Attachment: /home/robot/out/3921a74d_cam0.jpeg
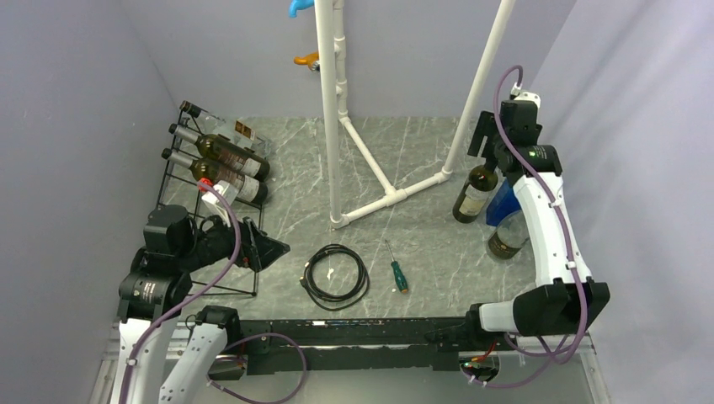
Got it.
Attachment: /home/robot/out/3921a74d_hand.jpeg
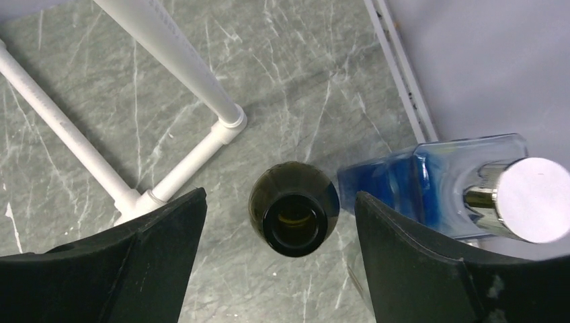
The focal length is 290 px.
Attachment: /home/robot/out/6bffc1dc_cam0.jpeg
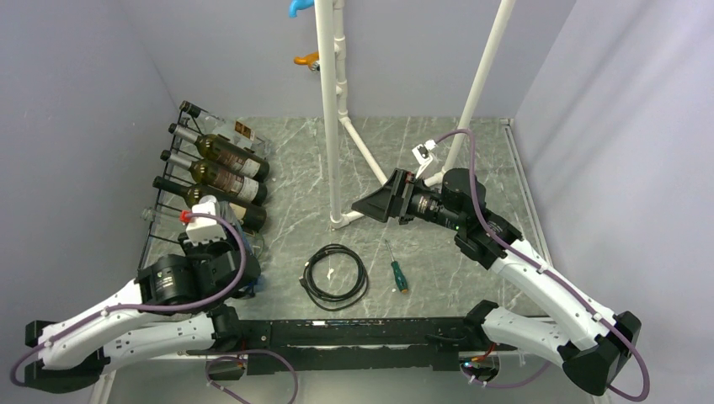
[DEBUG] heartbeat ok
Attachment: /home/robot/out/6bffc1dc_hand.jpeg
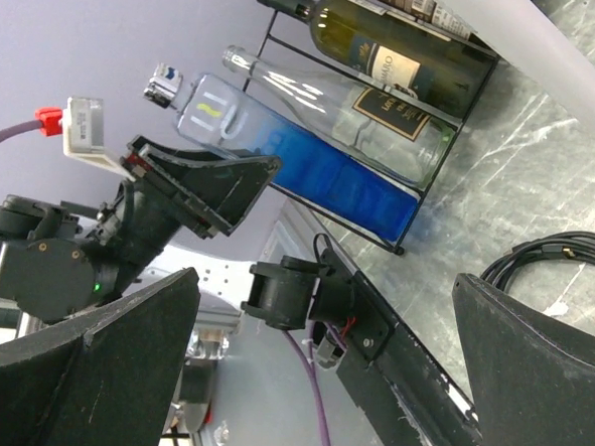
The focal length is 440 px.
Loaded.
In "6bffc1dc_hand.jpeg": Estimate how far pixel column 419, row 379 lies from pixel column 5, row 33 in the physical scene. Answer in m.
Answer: 0.673 metres
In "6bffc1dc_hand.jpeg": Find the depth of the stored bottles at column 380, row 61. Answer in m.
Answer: Depth: 0.479 metres.
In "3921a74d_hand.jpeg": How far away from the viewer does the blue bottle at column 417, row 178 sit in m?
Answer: Approximately 0.151 metres.
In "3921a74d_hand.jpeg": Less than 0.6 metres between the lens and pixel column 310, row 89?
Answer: Yes
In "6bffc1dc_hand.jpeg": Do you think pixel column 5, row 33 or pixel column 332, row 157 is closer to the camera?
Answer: Pixel column 332, row 157 is nearer the lens.
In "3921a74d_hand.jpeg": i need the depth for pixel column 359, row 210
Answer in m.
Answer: Its depth is about 0.136 metres.
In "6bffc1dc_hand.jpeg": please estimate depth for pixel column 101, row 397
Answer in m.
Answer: About 0.095 metres.
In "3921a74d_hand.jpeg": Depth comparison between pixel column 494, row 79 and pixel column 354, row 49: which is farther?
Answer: The farther one is pixel column 354, row 49.
